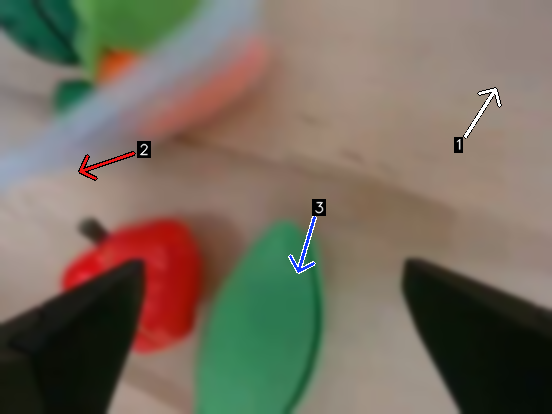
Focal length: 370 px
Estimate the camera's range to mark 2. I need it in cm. ~19.6 cm.
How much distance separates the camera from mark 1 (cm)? ~15.0 cm.
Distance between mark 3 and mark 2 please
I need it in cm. ~13.9 cm.
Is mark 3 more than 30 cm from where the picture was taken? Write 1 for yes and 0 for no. 0
